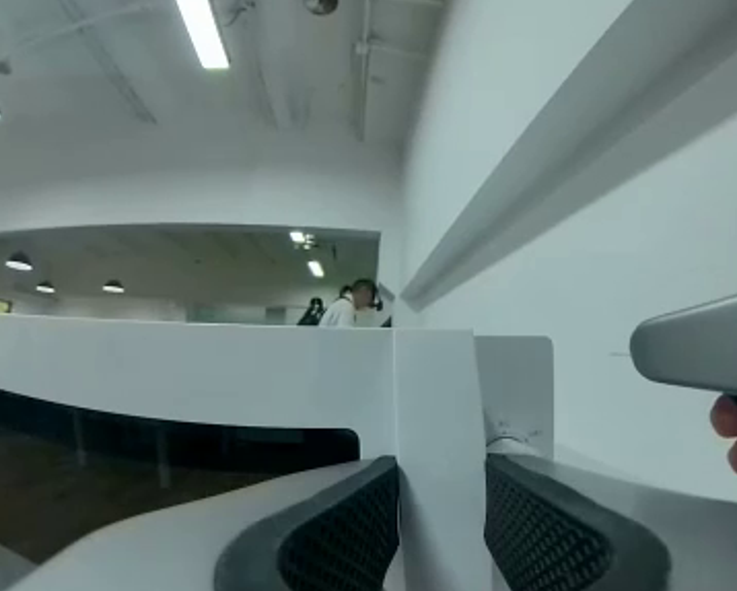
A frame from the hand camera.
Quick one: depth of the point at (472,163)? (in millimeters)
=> 931
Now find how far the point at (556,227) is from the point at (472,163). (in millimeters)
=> 375
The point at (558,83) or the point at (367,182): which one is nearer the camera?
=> point at (558,83)
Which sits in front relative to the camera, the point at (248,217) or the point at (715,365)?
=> point at (715,365)
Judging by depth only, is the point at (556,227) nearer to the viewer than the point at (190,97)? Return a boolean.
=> true
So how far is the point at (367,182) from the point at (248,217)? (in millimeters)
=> 1183
